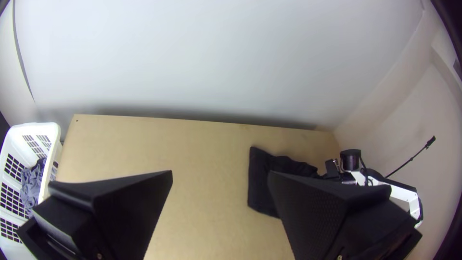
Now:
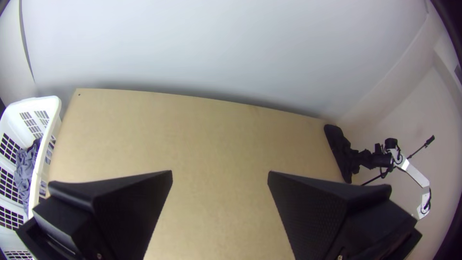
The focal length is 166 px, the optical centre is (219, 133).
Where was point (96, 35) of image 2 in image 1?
[90, 62]
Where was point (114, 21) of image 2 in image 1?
[105, 48]
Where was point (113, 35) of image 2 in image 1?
[105, 62]
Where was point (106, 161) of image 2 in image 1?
hidden
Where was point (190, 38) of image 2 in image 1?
[179, 61]
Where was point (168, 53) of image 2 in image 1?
[159, 77]
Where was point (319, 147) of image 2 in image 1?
[314, 160]
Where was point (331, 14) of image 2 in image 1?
[321, 24]
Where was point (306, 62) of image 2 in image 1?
[298, 76]
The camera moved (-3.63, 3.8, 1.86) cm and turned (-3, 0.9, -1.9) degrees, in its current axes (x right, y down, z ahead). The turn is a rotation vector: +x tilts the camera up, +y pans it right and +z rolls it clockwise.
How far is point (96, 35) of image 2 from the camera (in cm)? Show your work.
In image 1: (90, 62)
Lens distortion: too large to triangulate
Depth by eye ≈ 34.0 cm
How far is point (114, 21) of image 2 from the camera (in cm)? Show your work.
In image 1: (105, 48)
Lens distortion: too large to triangulate
Depth by eye ≈ 32.7 cm
